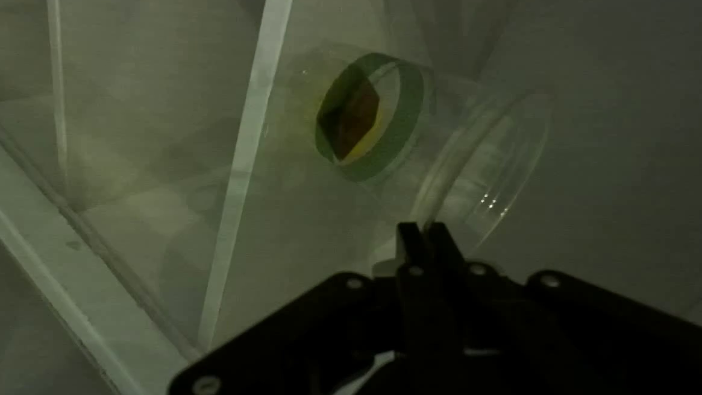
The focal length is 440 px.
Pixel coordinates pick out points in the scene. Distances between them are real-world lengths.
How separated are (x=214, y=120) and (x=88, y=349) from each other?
36.2cm

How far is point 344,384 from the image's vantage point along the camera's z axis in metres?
0.12

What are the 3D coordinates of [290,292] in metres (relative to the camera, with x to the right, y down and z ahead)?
(-0.067, 0.104, 0.487)

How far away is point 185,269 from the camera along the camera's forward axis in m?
0.56

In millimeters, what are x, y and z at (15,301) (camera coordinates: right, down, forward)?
(-336, 104, 440)

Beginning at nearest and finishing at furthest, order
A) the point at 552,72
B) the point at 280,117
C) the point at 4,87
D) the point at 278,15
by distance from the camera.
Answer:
the point at 278,15 < the point at 280,117 < the point at 552,72 < the point at 4,87

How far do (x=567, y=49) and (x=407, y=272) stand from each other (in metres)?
0.48

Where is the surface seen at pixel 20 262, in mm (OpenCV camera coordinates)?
(-341, 67, 452)

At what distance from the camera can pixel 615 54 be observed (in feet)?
1.57

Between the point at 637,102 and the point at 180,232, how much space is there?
579 millimetres

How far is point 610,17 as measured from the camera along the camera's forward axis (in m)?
0.47

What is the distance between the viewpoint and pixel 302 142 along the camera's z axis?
0.34 metres

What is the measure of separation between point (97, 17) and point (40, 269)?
0.27 meters

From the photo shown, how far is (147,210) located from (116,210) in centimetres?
3.9

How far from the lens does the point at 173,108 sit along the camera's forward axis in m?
0.59

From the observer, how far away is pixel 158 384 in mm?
395

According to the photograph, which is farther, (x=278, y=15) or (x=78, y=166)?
(x=78, y=166)

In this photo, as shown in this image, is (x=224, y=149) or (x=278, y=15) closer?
(x=278, y=15)

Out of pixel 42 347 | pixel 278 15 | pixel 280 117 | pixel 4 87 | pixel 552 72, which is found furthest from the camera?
pixel 4 87

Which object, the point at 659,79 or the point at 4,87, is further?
the point at 4,87

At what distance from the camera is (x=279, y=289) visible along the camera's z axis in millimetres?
465

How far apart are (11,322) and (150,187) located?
26.3 centimetres

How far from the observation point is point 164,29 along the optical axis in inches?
20.37
